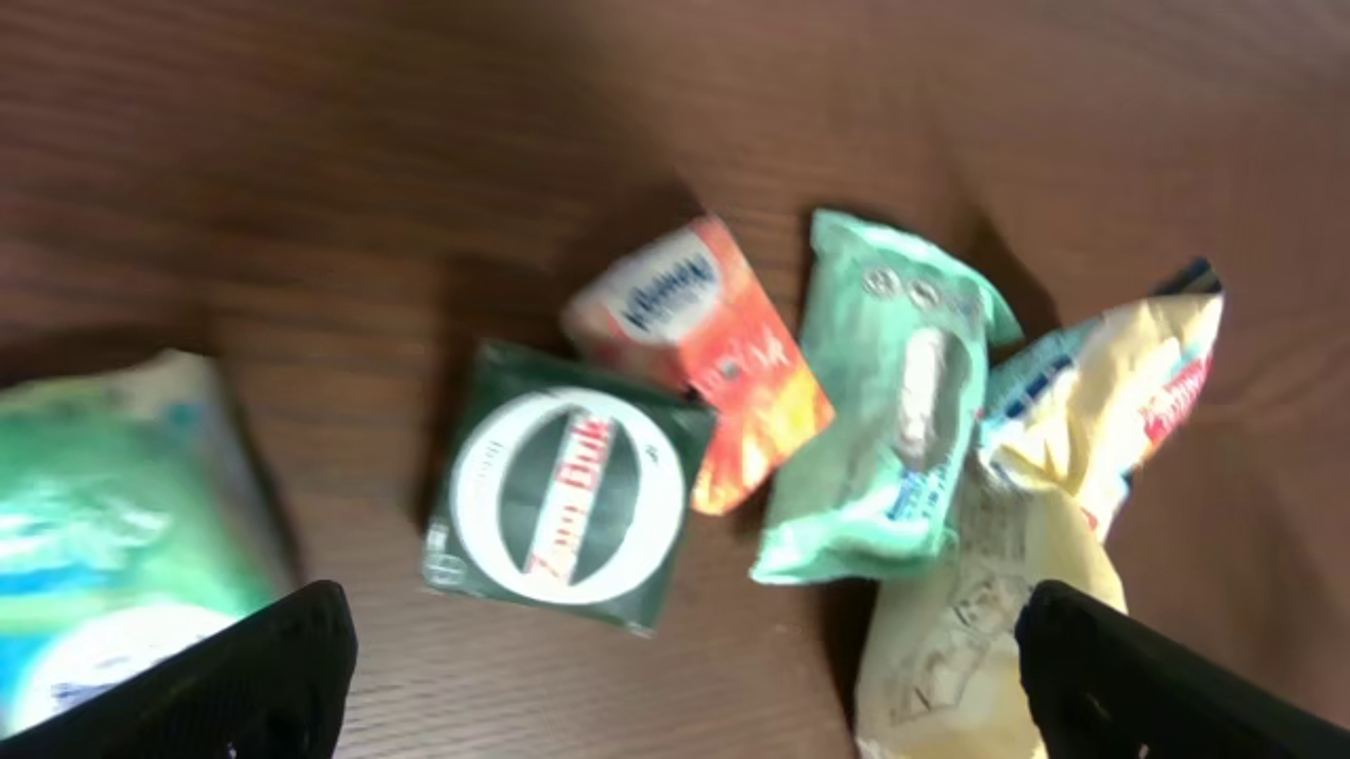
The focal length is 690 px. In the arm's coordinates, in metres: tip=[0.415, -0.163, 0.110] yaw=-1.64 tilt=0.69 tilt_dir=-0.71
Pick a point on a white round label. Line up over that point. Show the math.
White round label: at (562, 490)
Spot straight below the gripper: (530, 543)
Gap right in the picture ≈ 0.006 m
Gap up in the picture ≈ 0.013 m
Picture right, in the arm's axes = (cos(yaw), sin(yaw)) = (cos(-1.64), sin(-1.64)) = (-0.069, -0.998)
Picture up, in the arm's axes = (-sin(yaw), cos(yaw)) = (0.998, -0.069)
Move = gap right × picture right + gap up × picture up = 0.006 × (-0.069, -0.998) + 0.013 × (0.998, -0.069) = (0.013, -0.007) m
Goal = tip + move = (0.415, -0.163) + (0.013, -0.007) = (0.428, -0.170) m
Length of the move = √(0.013² + (-0.007)²) = 0.015 m
Lined up before moving (within 0.02 m)? 0.015 < 0.02, so yes
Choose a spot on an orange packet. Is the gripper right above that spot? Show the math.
Orange packet: at (707, 346)
Spot straight below the gripper: (530, 543)
Gap right in the picture ≈ 0.049 m
Gap up in the picture ≈ 0.051 m
Picture right, in the arm's axes = (cos(yaw), sin(yaw)) = (cos(-1.64), sin(-1.64)) = (-0.069, -0.998)
Picture up, in the arm's axes = (-sin(yaw), cos(yaw)) = (0.998, -0.069)
Move = gap right × picture right + gap up × picture up = 0.049 × (-0.069, -0.998) + 0.051 × (0.998, -0.069) = (0.048, -0.052) m
Goal = tip + move = (0.415, -0.163) + (0.048, -0.052) = (0.463, -0.215) m
Length of the move = √(0.048² + (-0.052)²) = 0.071 m
Lined up (within 0.02 m)? 0.071 ≥ 0.02, so no
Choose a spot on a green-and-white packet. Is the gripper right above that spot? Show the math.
Green-and-white packet: at (106, 551)
Spot straight below the gripper: (530, 543)
Gap right in the picture ≈ -0.082 m
Gap up in the picture ≈ 0.004 m
Picture right, in the arm's axes = (cos(yaw), sin(yaw)) = (cos(-1.64), sin(-1.64)) = (-0.069, -0.998)
Picture up, in the arm's axes = (-sin(yaw), cos(yaw)) = (0.998, -0.069)
Move = gap right × picture right + gap up × picture up = -0.082 × (-0.069, -0.998) + 0.004 × (0.998, -0.069) = (0.010, 0.082) m
Goal = tip + move = (0.415, -0.163) + (0.010, 0.082) = (0.425, -0.081) m
Length of the move = √(0.010² + 0.082²) = 0.083 m
Lined up (within 0.02 m)? 0.083 ≥ 0.02, so no
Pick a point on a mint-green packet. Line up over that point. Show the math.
Mint-green packet: at (886, 401)
Spot straight below the gripper: (530, 543)
Gap right in the picture ≈ 0.106 m
Gap up in the picture ≈ 0.037 m
Picture right, in the arm's axes = (cos(yaw), sin(yaw)) = (cos(-1.64), sin(-1.64)) = (-0.069, -0.998)
Picture up, in the arm's axes = (-sin(yaw), cos(yaw)) = (0.998, -0.069)
Move = gap right × picture right + gap up × picture up = 0.106 × (-0.069, -0.998) + 0.037 × (0.998, -0.069) = (0.030, -0.108) m
Goal = tip + move = (0.415, -0.163) + (0.030, -0.108) = (0.445, -0.271) m
Length of the move = √(0.030² + (-0.108)²) = 0.112 m
Lined up before moving (within 0.02 m)? 0.112 ≥ 0.02, so no
